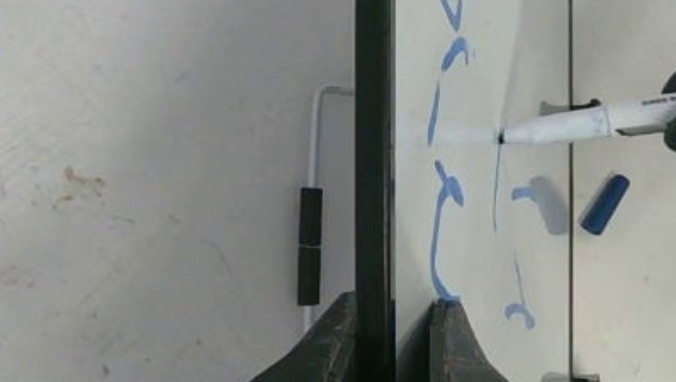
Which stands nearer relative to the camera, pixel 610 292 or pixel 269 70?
pixel 269 70

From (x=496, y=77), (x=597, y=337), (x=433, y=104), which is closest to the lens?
(x=433, y=104)

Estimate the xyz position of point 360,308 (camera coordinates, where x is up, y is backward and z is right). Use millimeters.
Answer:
(-19, -116, 4)

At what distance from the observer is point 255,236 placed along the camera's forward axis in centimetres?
32.9

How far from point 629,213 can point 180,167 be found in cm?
27.0

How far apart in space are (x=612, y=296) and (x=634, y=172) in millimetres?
78

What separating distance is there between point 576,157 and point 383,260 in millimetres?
330

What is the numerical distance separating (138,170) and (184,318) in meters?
0.064

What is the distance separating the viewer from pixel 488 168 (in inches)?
7.55

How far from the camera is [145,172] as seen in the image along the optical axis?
311 mm

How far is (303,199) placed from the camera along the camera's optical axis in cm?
33.8

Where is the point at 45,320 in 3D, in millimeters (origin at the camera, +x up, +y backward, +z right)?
(-50, -292, -110)

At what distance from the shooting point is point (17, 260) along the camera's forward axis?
0.289 metres

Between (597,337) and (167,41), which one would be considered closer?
(167,41)

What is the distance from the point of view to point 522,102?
0.797 ft

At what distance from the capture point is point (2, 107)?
29.0cm

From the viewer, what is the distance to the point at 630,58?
1.437ft

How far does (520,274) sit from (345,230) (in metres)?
0.122

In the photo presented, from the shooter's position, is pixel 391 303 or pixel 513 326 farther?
pixel 513 326

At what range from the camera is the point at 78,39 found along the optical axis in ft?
0.992

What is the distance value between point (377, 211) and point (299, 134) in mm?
228

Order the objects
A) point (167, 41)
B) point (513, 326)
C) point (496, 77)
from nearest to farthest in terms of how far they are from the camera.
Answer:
1. point (496, 77)
2. point (513, 326)
3. point (167, 41)

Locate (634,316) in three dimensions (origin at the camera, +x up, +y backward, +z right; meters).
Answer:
(-0.077, -0.432, 0.183)
